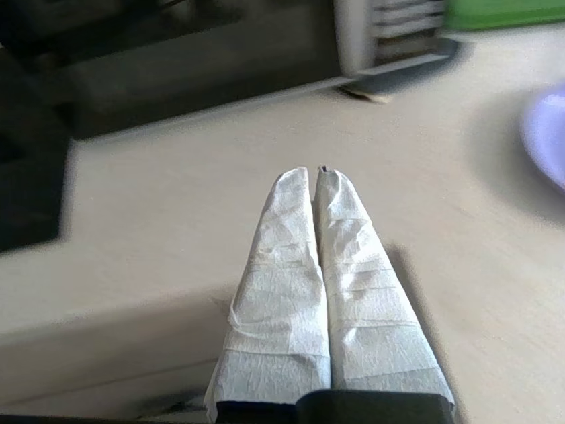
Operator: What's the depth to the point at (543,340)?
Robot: 40.1 centimeters
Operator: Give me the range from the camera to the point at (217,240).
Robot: 49.8 centimeters
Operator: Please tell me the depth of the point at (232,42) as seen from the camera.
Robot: 48.2 centimeters
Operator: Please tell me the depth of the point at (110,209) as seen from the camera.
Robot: 54.4 centimeters
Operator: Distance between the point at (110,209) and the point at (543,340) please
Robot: 49.3 centimeters
